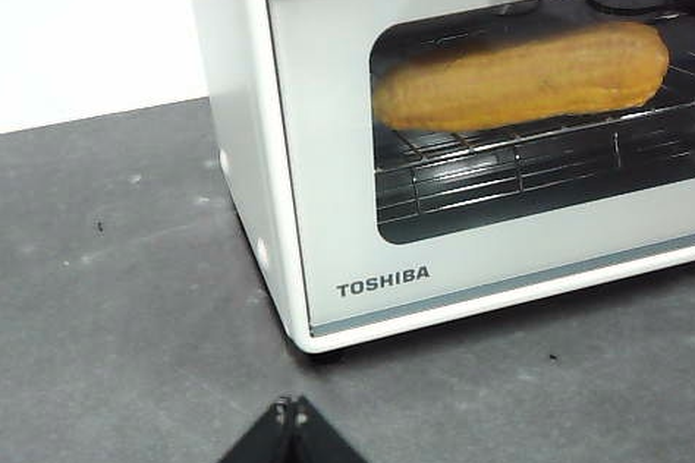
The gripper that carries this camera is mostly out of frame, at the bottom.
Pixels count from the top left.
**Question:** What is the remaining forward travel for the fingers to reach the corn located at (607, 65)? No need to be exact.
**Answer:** 18 cm

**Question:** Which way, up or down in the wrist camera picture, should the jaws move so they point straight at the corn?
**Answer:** up

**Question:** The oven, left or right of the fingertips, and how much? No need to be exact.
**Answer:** 4 cm right

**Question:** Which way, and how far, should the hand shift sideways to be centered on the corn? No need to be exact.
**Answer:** 13 cm right

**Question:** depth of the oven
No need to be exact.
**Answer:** 28 cm

